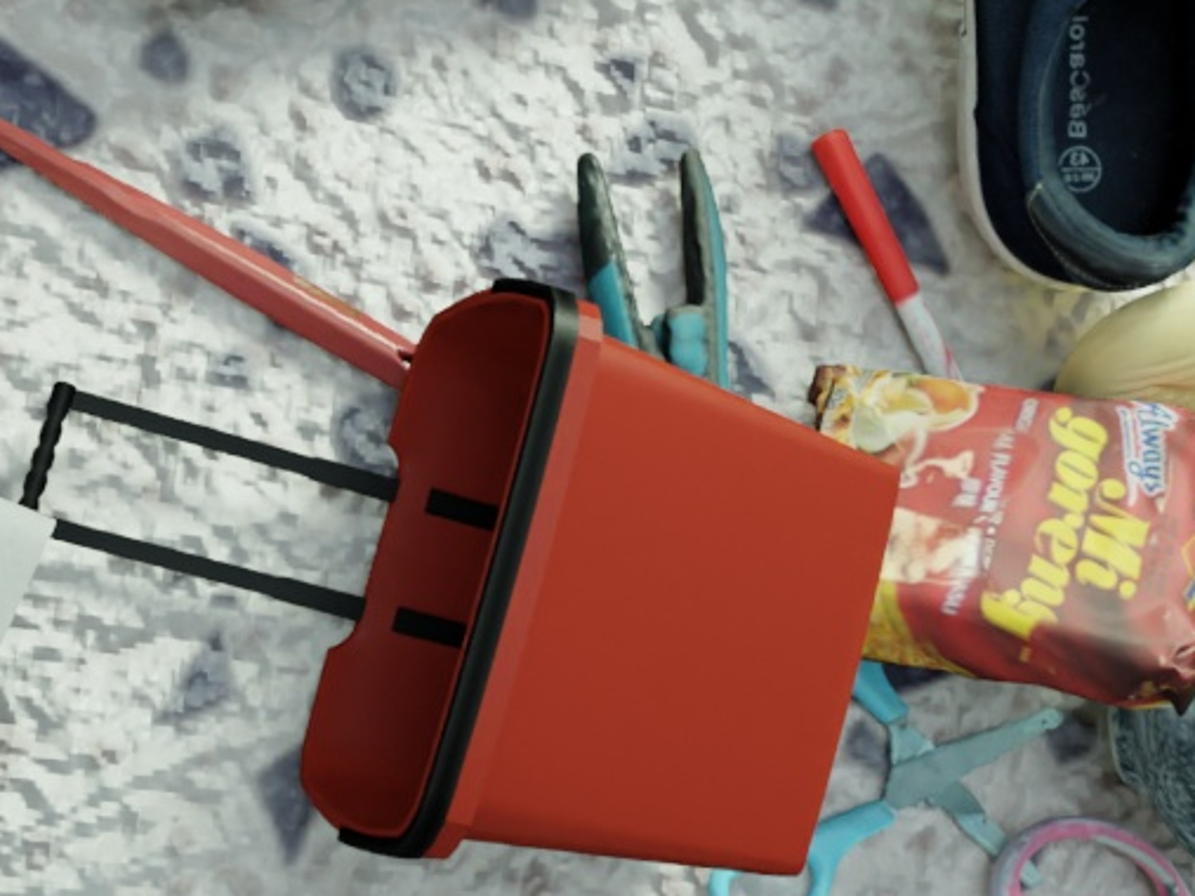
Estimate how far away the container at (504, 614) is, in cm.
55.9
